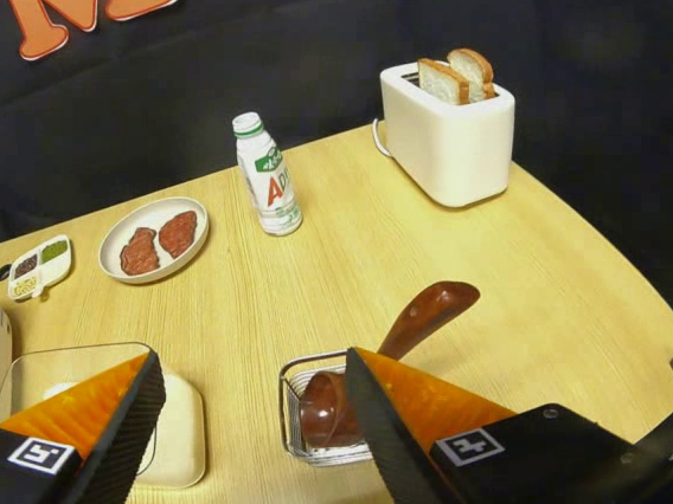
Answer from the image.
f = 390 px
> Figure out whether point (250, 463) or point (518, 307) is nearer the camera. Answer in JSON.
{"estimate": "point (250, 463)"}
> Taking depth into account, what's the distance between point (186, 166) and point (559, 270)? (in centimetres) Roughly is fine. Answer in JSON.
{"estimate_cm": 74}
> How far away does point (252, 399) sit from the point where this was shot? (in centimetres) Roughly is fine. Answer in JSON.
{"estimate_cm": 36}
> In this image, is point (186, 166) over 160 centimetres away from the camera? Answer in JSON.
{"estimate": false}
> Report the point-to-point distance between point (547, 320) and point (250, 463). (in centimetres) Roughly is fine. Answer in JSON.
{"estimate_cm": 33}
